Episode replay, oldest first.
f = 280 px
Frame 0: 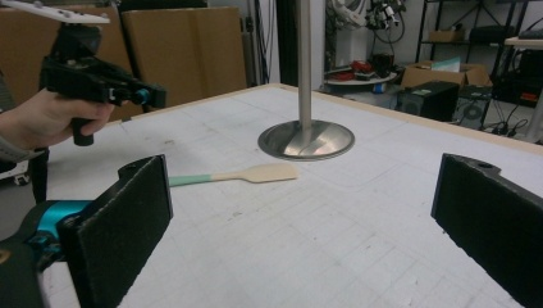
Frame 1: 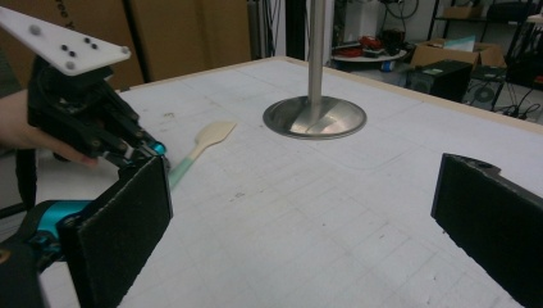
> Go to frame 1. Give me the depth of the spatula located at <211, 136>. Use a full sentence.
The spatula located at <211, 136> is at a depth of 367 millimetres.
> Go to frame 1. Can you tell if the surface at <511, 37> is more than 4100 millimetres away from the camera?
No
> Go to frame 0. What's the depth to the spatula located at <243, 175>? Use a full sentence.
The estimated depth of the spatula located at <243, 175> from the camera is 347 millimetres.
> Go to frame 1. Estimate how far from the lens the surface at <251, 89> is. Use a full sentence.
The surface at <251, 89> lies at roughly 524 millimetres from the camera.
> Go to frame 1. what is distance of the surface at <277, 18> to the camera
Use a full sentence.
The estimated depth of the surface at <277, 18> from the camera is 1680 millimetres.
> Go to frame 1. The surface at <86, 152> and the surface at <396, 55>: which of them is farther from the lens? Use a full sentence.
In terms of distance to the camera, between the surface at <86, 152> and the surface at <396, 55> the larger belongs to the surface at <396, 55>.
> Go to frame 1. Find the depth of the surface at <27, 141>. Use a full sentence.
As far as I can tell, the surface at <27, 141> is 266 millimetres from the camera.
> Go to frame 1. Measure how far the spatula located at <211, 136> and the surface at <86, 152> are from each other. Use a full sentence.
The direct distance between the spatula located at <211, 136> and the surface at <86, 152> works out to 148 millimetres.
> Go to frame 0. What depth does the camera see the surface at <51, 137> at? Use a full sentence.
Looking through the camera, the surface at <51, 137> is about 356 millimetres away.
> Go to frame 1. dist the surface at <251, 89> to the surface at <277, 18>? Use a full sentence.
The segment joining the surface at <251, 89> and the surface at <277, 18> has a length of 1351 millimetres.
